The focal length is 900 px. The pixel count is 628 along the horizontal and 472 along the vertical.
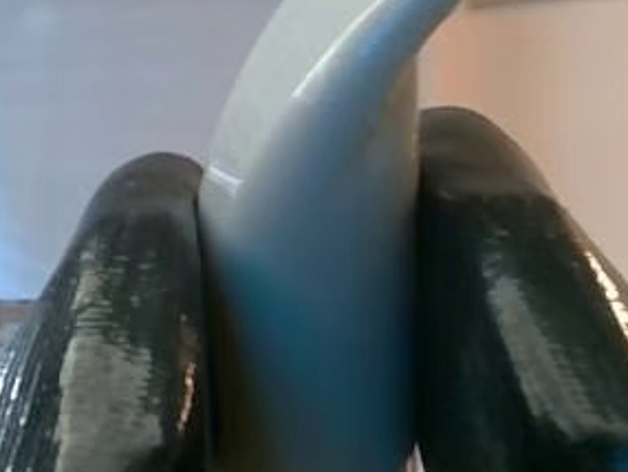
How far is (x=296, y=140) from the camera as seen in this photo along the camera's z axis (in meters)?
0.071

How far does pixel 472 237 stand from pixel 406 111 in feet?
0.037

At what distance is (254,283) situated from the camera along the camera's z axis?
0.075m

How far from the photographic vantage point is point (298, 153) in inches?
2.78

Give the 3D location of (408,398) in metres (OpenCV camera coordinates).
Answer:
(0.008, 0.014, 0.083)

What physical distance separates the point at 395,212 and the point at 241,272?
1.4 cm

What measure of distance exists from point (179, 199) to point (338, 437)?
0.026 m

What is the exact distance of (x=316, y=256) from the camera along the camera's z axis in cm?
7.4

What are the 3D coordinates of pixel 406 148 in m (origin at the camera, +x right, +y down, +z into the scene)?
(0.007, -0.007, 0.074)

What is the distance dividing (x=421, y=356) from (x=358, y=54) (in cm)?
2.6

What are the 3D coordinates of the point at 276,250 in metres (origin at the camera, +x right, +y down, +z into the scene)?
(-0.003, 0.001, 0.074)

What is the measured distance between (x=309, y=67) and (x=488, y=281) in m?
0.021

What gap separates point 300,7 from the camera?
0.266ft

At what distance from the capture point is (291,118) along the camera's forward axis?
0.071 m

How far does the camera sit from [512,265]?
2.71 inches

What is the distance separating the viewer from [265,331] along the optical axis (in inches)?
3.03

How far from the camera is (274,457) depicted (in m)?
0.083
